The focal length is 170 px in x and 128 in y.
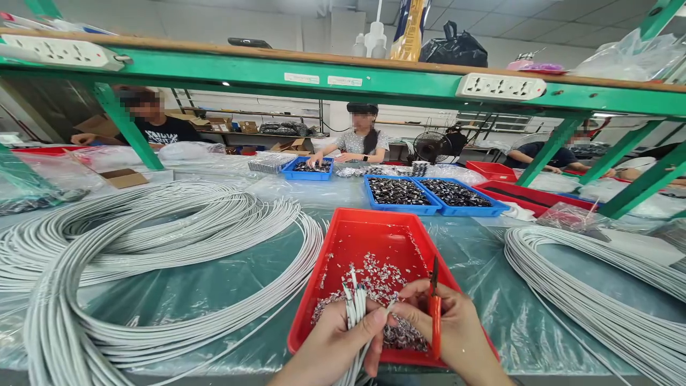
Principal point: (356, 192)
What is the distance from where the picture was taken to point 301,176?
842 millimetres

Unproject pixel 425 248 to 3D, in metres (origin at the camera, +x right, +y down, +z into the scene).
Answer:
(0.162, 0.175, 0.391)

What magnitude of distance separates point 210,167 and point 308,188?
2.036 feet

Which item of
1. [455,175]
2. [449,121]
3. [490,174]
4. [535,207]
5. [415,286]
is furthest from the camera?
[449,121]

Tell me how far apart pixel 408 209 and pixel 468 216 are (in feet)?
0.809

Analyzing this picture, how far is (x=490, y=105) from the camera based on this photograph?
21.93 inches

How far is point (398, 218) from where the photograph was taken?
0.524 meters

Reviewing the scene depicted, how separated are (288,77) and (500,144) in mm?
3726

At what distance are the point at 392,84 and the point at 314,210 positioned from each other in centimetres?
50.9

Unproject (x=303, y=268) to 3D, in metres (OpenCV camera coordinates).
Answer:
(-0.108, 0.211, 0.345)

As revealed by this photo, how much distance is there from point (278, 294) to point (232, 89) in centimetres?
88.2

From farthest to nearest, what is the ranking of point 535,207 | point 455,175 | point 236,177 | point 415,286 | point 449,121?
point 449,121 → point 455,175 → point 236,177 → point 535,207 → point 415,286

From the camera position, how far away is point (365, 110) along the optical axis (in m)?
1.020

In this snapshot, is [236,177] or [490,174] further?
[490,174]

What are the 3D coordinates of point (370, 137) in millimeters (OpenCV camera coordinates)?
(102, -516, 1197)

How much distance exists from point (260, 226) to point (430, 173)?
93.0 cm

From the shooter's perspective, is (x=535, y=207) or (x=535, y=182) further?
(x=535, y=182)

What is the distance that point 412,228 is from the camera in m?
0.508

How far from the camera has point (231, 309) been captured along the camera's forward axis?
0.262 metres

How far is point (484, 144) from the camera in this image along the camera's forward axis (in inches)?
118.14

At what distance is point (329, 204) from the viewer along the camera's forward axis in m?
0.634

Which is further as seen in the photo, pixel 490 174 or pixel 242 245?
pixel 490 174

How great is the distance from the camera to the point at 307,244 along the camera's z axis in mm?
415
